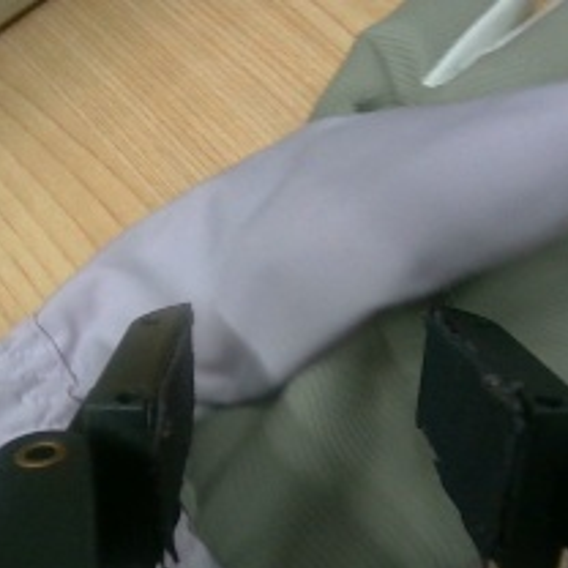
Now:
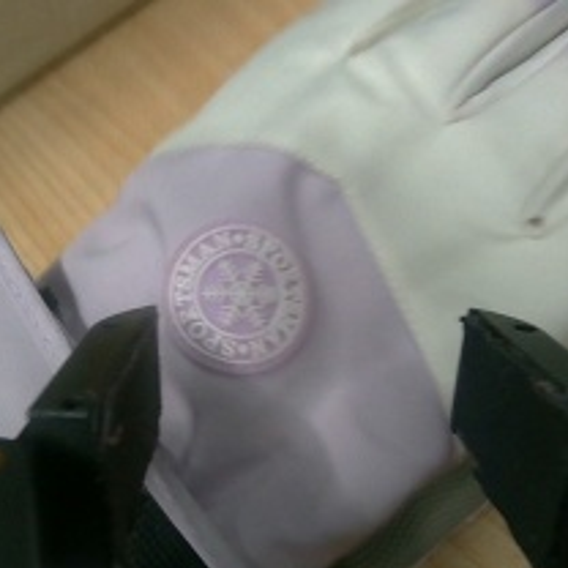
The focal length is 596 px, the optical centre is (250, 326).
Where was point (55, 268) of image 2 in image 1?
moved
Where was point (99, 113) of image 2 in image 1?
[28, 102]
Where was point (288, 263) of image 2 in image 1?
moved
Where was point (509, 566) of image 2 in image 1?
out of view
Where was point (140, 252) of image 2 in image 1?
moved
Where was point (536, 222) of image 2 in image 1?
moved
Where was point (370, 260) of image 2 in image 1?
moved
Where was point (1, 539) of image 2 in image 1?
on the gripper
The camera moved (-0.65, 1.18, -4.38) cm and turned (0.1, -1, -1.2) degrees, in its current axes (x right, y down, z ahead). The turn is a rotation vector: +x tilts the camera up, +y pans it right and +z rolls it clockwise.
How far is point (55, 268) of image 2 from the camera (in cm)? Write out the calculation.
Match in image 1: it moved, so can't triangulate
Estimated depth: about 13.3 cm
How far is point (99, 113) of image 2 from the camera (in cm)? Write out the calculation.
Match in image 1: (28, 102)
Lens distortion: small
Corrected for the turn = (28, 102) rotated by (-0.1, 1, 1.2) degrees = (45, 100)
Parallax in x = 45 - 99 = -54 px
Pixels from centre = 45 - 250 = -205 px
Depth = (focal length * move right - pixels from centre * move ahead) / parallax = (596 * (-0.65) - (-205) * (-4.38)) / (-54) = (-387.4 - 897.9) / (-54) = -1285.3 / (-54) = 23.8 cm
